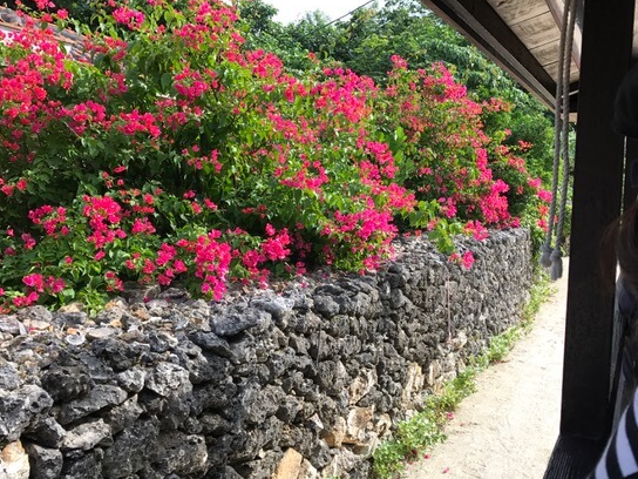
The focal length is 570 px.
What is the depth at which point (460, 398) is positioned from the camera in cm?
513

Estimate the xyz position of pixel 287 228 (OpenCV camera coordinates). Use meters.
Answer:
(-0.20, -0.07, 3.60)

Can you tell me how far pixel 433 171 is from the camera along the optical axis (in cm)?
666

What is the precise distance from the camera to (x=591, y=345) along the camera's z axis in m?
1.48

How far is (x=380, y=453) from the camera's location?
12.7 feet

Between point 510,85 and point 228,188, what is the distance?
9.72 m

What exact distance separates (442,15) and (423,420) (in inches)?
138

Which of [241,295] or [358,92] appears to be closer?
[241,295]

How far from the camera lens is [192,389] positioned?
232 centimetres

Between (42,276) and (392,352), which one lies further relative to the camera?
(392,352)

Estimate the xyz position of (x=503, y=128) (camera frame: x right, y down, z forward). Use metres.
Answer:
(3.15, -1.89, 9.80)

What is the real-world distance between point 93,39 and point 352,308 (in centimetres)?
217

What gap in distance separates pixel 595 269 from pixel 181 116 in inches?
93.8

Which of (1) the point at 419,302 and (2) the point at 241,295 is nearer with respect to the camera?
(2) the point at 241,295

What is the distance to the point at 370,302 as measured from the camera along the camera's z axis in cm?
374

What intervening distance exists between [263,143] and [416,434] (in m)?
2.40

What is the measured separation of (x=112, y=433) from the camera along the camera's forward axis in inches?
77.2

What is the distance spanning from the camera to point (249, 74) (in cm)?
339

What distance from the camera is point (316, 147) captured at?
398 centimetres

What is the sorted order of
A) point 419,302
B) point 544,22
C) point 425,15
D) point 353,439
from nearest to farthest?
1. point 544,22
2. point 353,439
3. point 419,302
4. point 425,15

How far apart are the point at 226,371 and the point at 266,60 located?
2063 mm

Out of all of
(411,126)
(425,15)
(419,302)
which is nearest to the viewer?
(419,302)

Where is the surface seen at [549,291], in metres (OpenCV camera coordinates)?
(3.94, 0.89, 9.77)
